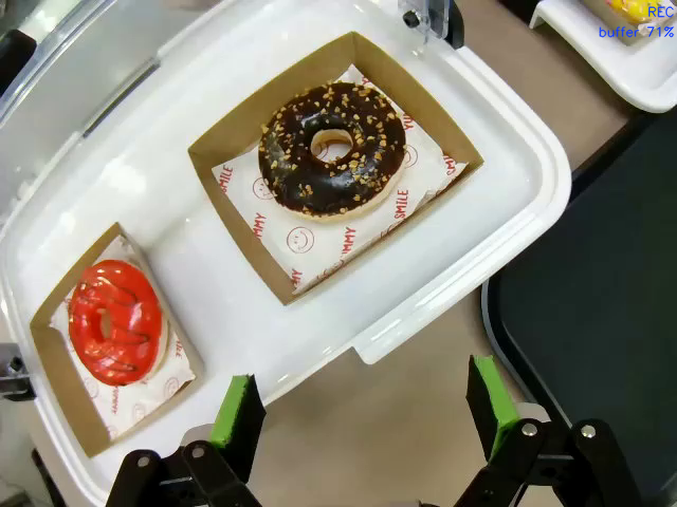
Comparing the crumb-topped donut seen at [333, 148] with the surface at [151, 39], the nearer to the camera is the crumb-topped donut seen at [333, 148].
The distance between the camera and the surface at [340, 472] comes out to 0.24 metres.
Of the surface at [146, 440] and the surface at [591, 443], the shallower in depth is the surface at [591, 443].
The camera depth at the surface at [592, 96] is 0.23 metres.
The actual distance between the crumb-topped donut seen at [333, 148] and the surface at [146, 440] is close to 0.27 metres.
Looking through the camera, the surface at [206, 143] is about 0.25 metres away.
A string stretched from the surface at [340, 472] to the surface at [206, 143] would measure 0.25 metres.
